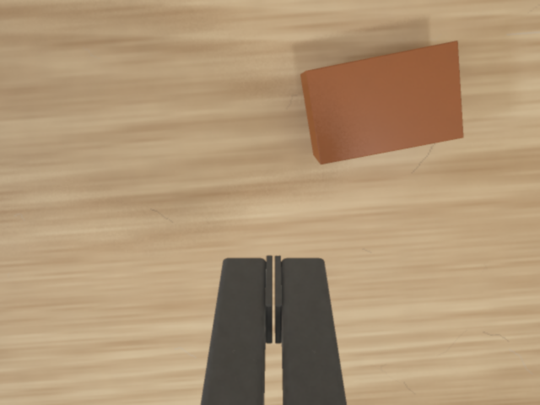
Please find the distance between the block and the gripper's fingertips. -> approx 7.9 cm
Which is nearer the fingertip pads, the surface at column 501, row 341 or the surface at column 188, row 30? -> I'd say the surface at column 188, row 30.
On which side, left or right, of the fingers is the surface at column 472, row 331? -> right
